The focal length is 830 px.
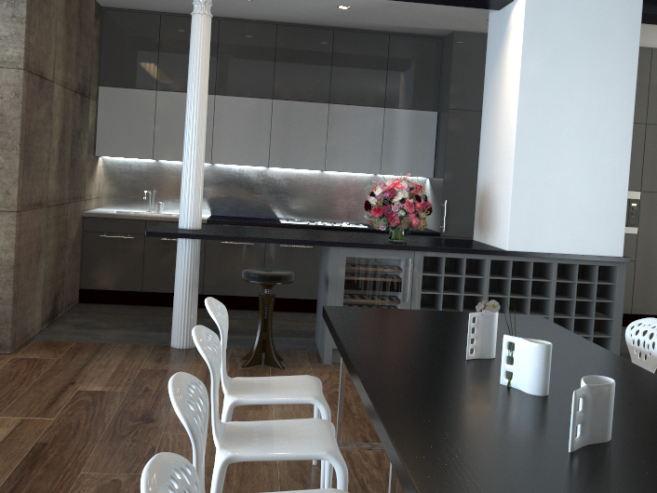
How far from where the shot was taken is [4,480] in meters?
3.71

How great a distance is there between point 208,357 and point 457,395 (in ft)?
2.80

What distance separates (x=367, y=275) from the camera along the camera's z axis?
20.5ft

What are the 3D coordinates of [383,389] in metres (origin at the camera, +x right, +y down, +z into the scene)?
(0.18, 0.47, 2.74)

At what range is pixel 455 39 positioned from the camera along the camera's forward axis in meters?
8.35

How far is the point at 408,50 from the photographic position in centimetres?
874

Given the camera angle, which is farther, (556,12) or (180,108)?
(180,108)

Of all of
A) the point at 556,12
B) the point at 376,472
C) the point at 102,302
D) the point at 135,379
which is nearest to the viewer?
the point at 376,472

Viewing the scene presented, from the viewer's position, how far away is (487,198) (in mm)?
6883

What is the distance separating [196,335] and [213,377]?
0.58 ft

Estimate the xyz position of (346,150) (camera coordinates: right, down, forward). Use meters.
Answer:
(0.19, -1.03, 8.78)

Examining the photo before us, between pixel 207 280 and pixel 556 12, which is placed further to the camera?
pixel 207 280

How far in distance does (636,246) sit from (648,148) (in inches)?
41.7

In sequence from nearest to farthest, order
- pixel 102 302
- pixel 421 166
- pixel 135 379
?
pixel 135 379
pixel 102 302
pixel 421 166

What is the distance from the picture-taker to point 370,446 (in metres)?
4.40

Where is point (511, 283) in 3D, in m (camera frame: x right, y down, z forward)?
(1.48, 0.30, 6.67)

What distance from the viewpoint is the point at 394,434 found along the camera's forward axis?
7.43ft

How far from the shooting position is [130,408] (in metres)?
4.87

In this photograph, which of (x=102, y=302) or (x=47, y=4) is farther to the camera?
(x=102, y=302)

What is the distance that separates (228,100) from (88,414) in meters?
4.63

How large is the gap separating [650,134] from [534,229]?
3.17 m

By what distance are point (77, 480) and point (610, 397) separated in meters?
2.47

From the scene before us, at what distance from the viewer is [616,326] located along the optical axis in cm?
647
